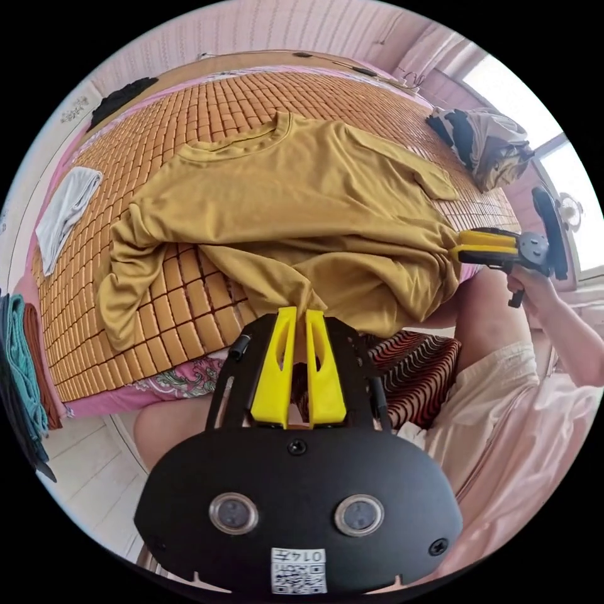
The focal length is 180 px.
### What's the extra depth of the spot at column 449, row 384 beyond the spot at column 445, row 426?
7.9 cm

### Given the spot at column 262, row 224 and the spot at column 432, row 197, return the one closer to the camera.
the spot at column 262, row 224

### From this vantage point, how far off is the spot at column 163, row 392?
20.5 cm

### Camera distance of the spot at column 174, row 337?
19.5 cm

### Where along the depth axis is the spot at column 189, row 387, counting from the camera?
21.9 cm

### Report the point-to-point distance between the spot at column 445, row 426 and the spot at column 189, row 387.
41.4 cm

